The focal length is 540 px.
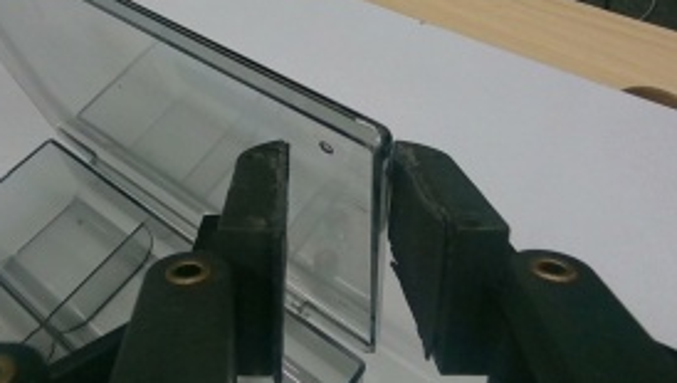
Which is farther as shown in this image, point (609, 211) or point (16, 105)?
point (16, 105)

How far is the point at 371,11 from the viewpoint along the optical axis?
14.30 inches

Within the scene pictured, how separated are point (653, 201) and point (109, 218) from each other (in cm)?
27.3

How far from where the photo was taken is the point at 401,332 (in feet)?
0.795

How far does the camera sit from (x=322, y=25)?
356mm

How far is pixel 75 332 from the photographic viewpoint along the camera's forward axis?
239mm

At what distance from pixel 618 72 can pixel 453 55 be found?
0.362 feet

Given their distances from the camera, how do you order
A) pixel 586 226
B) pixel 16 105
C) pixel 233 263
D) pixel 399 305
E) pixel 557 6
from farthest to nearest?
pixel 557 6 → pixel 16 105 → pixel 586 226 → pixel 399 305 → pixel 233 263

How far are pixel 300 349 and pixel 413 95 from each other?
0.161 metres

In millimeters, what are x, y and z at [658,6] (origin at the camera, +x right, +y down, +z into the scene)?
(761, -444, 1315)

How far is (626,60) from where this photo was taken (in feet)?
1.186

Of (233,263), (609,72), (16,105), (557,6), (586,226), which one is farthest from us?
(557,6)

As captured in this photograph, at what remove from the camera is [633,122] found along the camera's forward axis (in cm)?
30.3

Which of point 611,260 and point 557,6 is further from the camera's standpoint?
point 557,6

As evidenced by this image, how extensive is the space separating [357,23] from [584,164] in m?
0.165

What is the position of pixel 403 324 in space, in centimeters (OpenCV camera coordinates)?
(2.8, 5.8, 24.4)

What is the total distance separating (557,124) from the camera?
0.996 ft

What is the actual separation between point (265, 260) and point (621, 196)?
25.4cm

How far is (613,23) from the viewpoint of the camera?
0.382m

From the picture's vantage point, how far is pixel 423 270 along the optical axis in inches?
3.31

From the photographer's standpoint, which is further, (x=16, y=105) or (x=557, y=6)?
(x=557, y=6)

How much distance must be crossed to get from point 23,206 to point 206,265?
0.228 m

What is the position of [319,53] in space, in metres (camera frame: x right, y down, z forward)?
(-0.012, -0.089, 0.340)
